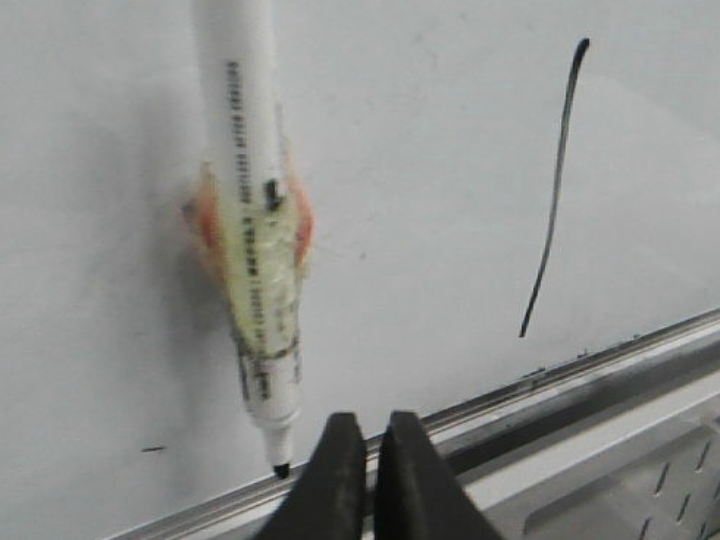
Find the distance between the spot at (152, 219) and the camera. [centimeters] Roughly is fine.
About 17 cm from the camera.
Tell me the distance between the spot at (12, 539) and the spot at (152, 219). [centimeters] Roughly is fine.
~9 cm
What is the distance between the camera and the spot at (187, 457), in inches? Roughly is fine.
The depth is 8 in.
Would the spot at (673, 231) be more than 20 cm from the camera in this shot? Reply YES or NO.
YES
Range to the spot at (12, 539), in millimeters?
About 182 mm from the camera.
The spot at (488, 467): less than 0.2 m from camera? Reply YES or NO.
NO
